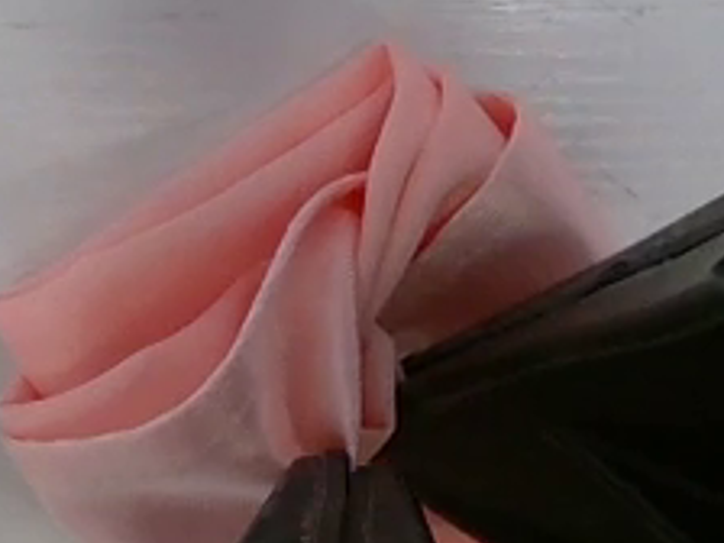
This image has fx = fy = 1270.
Q: Check whether the cloth at (214,344) measures more than 6 centimeters from side to side.
1. No 2. Yes
A: 1. No
Q: Range to the cloth at (214,344)?
1. 30 centimeters 2. 7 centimeters 3. 15 centimeters 4. 61 centimeters
A: 3. 15 centimeters
Q: How long is the cloth at (214,344), as best you can tell?
1. 8 centimeters 2. 4 centimeters
A: 1. 8 centimeters
